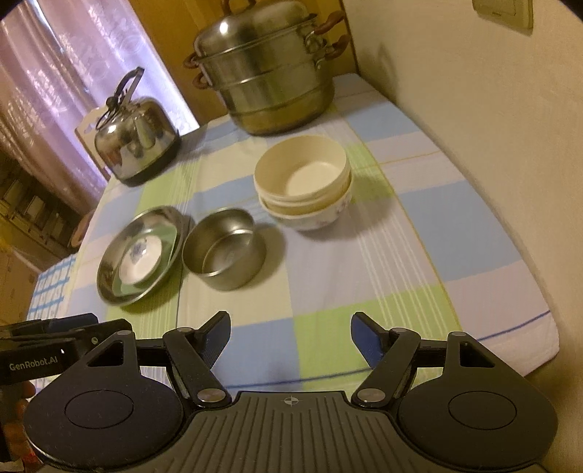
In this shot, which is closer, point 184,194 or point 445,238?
point 445,238

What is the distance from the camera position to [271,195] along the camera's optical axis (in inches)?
11.65

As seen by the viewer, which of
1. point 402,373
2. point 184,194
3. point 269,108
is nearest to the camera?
point 402,373

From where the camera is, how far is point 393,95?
0.499 m

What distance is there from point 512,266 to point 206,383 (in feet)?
1.099

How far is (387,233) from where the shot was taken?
12.80 inches

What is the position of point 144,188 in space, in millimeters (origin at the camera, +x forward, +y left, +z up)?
(616, 373, 161)

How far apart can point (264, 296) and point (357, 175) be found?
23.1 centimetres

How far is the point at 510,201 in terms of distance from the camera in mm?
249

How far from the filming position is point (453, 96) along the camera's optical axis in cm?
28.9

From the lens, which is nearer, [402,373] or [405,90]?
[402,373]

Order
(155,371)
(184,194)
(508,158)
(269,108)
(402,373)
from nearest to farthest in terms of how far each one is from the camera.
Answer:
1. (402,373)
2. (508,158)
3. (155,371)
4. (269,108)
5. (184,194)

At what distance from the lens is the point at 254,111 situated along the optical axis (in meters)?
0.491

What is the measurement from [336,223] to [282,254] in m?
0.083

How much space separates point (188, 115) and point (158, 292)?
0.569 metres

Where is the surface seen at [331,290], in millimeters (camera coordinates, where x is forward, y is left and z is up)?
(307, -47, -45)

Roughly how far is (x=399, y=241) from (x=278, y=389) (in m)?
0.221

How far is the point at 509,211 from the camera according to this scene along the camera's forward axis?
257 millimetres

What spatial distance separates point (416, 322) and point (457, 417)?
23.2cm

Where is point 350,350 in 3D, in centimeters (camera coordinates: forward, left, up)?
(26.0, -6.2, -10.2)

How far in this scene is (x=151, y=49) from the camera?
3.500ft

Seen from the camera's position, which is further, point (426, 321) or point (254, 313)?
point (254, 313)

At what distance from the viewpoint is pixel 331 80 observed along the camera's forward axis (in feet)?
1.646
